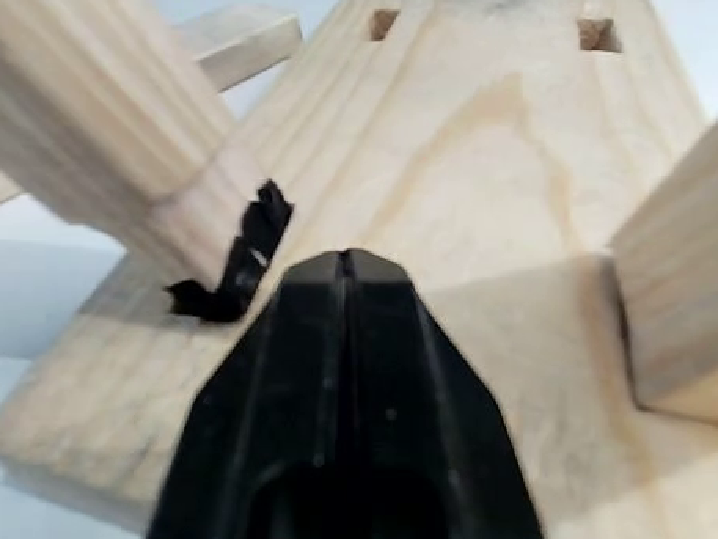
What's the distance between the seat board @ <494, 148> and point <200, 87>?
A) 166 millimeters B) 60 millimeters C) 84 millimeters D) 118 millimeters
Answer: C
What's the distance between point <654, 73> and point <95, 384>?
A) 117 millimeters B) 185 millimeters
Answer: B
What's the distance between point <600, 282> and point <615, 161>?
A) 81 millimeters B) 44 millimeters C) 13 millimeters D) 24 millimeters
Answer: B
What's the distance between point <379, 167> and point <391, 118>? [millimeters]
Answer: 25 millimeters
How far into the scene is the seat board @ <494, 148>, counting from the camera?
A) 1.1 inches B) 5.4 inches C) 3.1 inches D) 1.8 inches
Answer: B
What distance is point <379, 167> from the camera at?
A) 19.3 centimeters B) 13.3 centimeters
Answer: B
